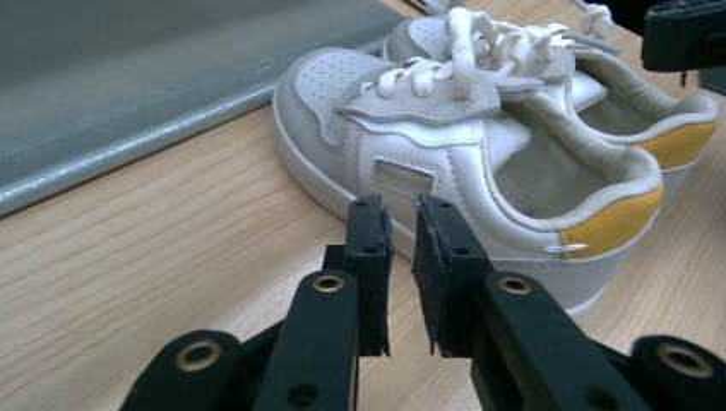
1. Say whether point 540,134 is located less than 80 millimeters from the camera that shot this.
no
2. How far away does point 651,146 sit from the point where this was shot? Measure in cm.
13.6 centimeters
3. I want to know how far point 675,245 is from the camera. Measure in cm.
18.5 centimeters
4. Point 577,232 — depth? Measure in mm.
104 millimeters
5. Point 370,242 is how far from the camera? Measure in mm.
73 millimeters
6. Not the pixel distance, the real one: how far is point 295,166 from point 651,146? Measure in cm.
13.9 centimeters
